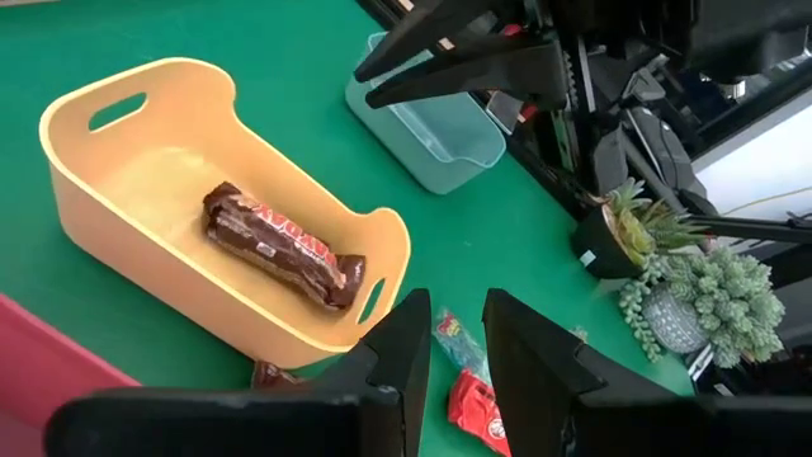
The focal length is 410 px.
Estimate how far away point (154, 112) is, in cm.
20.6
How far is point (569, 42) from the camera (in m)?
0.173
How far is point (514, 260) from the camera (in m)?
0.423
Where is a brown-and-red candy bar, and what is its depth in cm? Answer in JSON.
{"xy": [251, 229], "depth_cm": 21.6}
